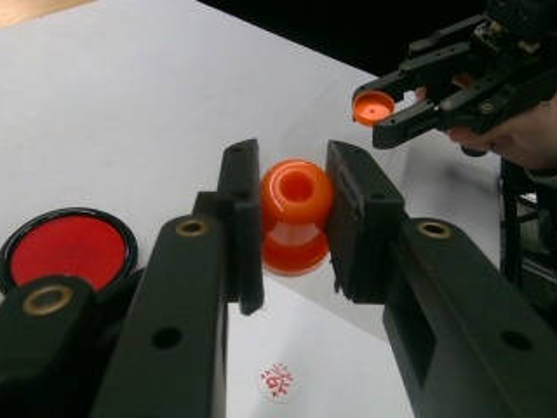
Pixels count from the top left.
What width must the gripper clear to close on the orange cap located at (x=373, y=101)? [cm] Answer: Approximately 2.6 cm.
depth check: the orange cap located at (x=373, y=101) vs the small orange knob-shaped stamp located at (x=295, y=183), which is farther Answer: The orange cap.
